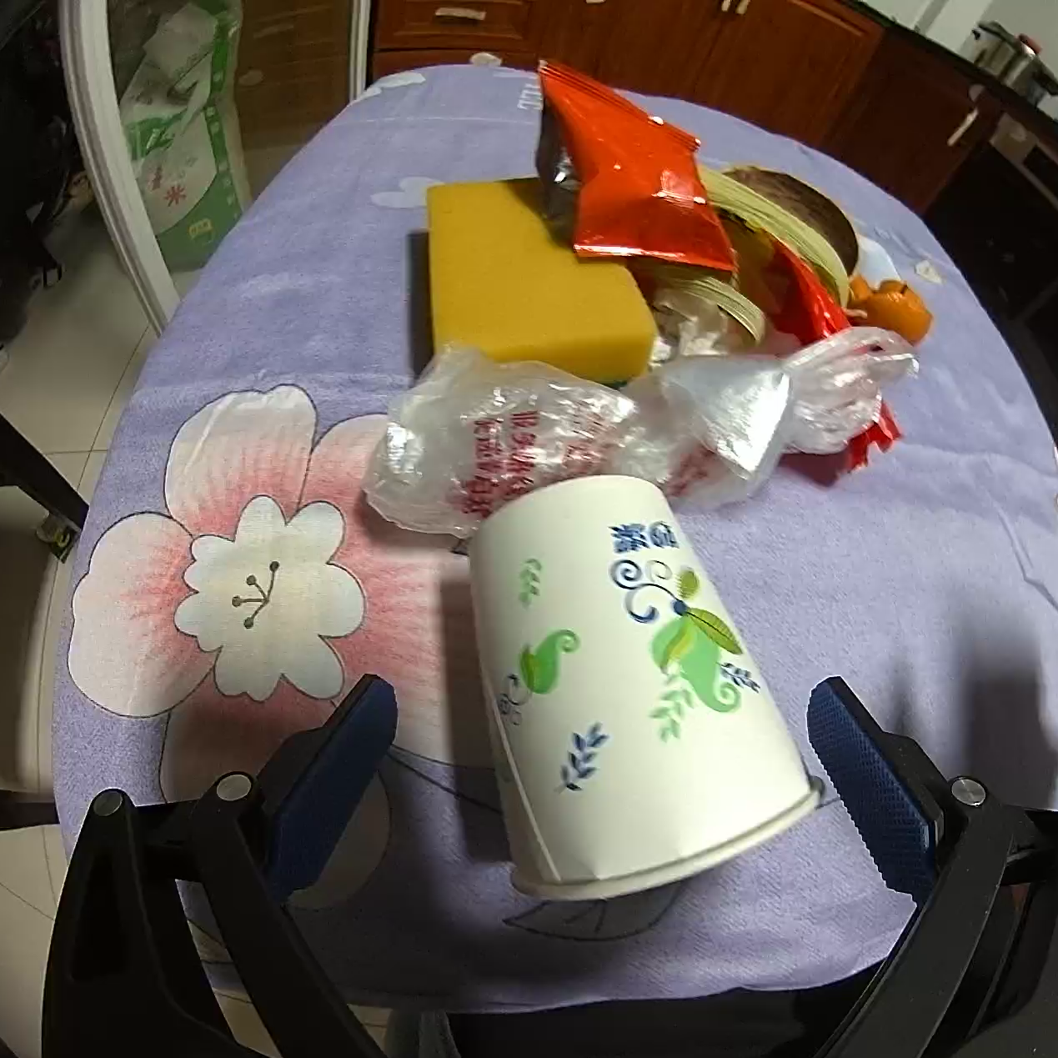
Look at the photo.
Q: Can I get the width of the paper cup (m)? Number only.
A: 0.055
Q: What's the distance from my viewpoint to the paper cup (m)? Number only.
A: 0.082
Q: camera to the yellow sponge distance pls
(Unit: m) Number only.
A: 0.154
